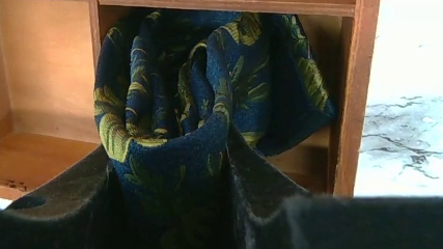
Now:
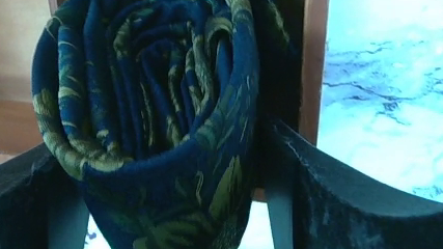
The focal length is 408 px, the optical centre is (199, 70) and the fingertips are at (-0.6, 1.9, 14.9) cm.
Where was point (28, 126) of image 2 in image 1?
[54, 161]
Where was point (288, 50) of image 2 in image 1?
[326, 107]
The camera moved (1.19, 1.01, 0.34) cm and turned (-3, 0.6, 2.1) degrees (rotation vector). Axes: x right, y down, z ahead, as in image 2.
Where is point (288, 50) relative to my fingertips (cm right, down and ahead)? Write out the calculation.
In image 1: (326, 107)
Lens distortion: small
Without the rotation = (326, 107) rotated by (3, -0.6, -2.1) degrees = (322, 81)
Disparity in x = 322 − 288 = 34 px
Pixels from centre = 322 − 199 = 123 px
Depth = (focal length × move right − pixels from centre × move ahead) / disparity = (408 × 1.19 − 123 × 0.34) / 34 = (485.52 − 41.82) / 34 = 443.7 / 34 = 13.0 cm
Right of the camera = (x − centre x) × depth / focal length = (288 − 199) × 13.0 / 408 = 2.8 cm
Down from the camera = (y − centre y) × depth / focal length = (50 − 70) × 13.0 / 408 = -0.6 cm
Offset = (right, down, depth) − fingertips = (2.8, -0.6, 13.0) − (-0.6, 1.9, 14.9) = (3.4, -2.5, -1.9) cm
Between the fingers? no
